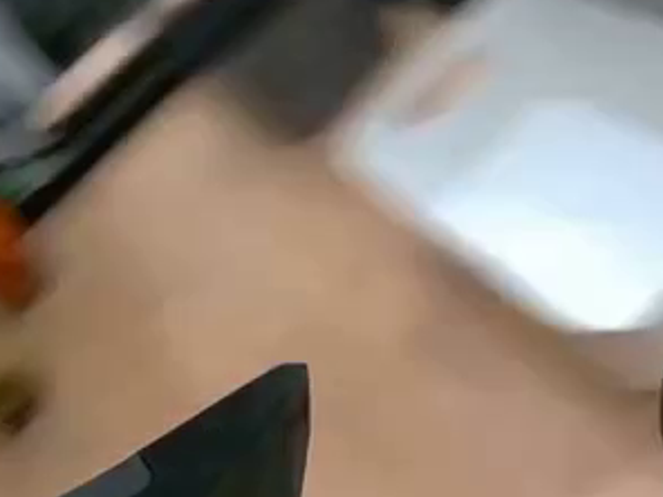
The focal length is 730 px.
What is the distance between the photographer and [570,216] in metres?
0.379

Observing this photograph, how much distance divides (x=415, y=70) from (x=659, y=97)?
4.99 inches

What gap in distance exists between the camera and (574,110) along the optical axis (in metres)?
0.415

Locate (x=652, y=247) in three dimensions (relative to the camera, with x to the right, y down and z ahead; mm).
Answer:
(159, -1, 341)

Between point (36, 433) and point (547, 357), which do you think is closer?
point (547, 357)

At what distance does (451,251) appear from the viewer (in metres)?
0.406

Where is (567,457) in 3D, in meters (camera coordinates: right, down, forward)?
(0.106, 0.094, 0.312)

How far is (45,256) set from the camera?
24.94 inches

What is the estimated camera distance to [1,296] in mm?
580

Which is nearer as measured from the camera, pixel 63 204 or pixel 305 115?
pixel 305 115

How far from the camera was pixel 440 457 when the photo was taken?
34.5 cm

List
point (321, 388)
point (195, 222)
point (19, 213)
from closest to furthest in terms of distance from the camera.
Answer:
point (321, 388)
point (195, 222)
point (19, 213)

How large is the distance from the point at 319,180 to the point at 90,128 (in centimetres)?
27.6

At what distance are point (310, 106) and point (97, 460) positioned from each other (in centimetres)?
27.0

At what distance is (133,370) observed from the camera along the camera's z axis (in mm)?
497

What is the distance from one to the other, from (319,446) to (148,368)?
0.154m

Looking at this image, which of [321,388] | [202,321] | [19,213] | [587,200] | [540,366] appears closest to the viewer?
[540,366]

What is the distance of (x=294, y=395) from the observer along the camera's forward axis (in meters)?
0.094

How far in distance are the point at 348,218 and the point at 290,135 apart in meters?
0.090

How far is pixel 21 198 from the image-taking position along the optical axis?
0.652 meters

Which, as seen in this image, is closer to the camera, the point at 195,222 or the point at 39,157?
the point at 195,222

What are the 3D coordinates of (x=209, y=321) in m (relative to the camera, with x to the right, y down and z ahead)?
(-0.078, 0.048, 0.485)

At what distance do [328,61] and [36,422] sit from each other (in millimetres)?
317
